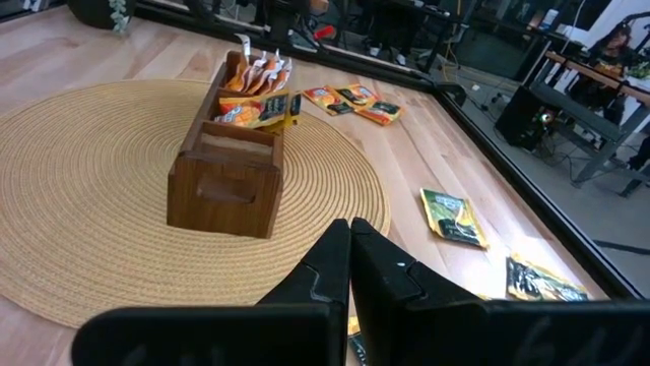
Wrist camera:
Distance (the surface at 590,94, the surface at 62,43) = 3.9 m
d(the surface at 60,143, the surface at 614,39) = 4.5 m
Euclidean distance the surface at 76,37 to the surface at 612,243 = 3.0 m
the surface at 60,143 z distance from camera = 0.3 m
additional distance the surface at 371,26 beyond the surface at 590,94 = 1.5 m
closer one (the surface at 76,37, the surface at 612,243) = the surface at 76,37
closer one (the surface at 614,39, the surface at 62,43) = the surface at 62,43
